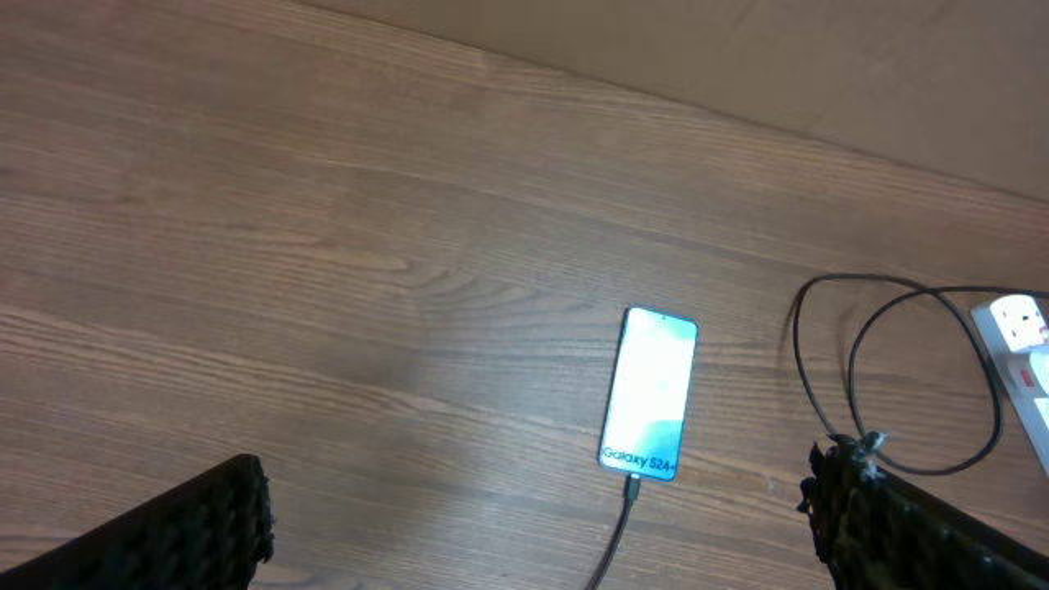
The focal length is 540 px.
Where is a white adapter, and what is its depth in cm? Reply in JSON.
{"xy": [1010, 320], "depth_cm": 56.7}
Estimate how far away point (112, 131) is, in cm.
50.5
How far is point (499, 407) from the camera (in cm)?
49.8
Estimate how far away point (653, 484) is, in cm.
50.2
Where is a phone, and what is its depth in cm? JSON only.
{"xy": [643, 435], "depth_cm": 50.3}
